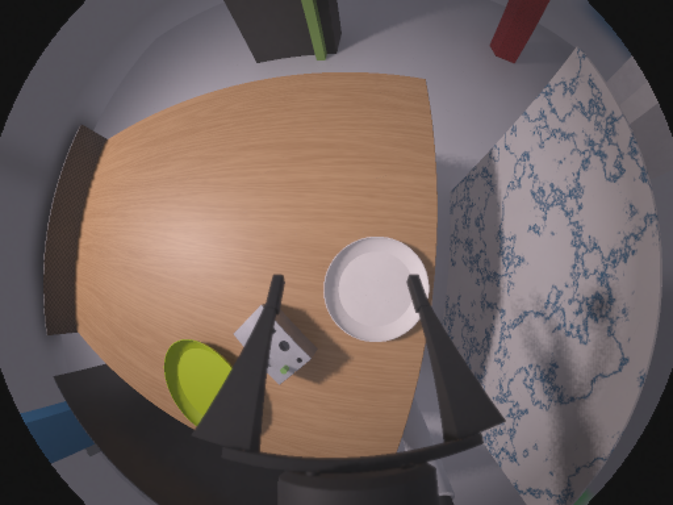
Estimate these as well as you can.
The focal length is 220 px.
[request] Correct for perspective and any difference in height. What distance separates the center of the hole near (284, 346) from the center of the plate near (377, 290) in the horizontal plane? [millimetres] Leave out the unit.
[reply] 148
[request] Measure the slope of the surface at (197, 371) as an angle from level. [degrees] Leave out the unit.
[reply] 0
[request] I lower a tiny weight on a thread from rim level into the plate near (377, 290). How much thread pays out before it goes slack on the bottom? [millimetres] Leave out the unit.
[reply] 13
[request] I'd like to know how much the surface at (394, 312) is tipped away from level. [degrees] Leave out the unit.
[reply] 1
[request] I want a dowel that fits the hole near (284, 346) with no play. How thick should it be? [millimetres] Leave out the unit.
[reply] 16
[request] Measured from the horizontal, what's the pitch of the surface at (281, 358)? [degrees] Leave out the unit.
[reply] 2
